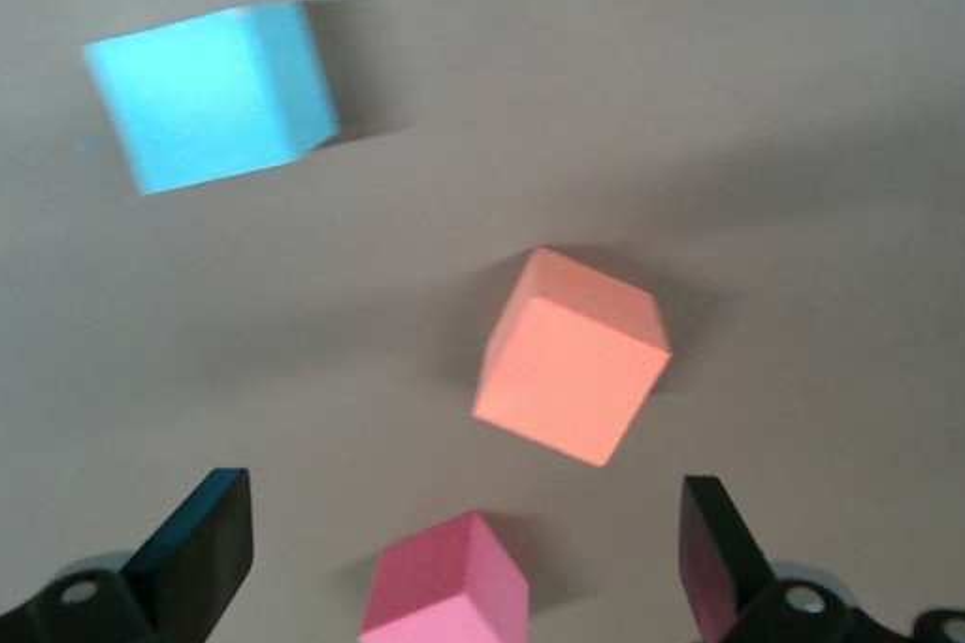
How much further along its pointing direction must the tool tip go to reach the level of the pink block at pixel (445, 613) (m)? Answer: 0.167 meters
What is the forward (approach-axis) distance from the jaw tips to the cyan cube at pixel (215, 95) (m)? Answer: 0.114 meters
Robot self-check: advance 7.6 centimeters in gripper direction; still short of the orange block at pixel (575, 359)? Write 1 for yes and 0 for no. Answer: 1
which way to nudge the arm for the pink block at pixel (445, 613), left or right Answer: Left
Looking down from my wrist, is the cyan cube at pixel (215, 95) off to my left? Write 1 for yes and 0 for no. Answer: 1
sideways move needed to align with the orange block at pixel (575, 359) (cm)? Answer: 3.5 centimeters to the right
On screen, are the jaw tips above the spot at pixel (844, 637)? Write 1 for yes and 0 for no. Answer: 1
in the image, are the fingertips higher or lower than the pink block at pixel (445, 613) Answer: Higher
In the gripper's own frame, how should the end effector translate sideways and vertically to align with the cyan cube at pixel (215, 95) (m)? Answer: 0.099 meters to the left; 0.104 meters up
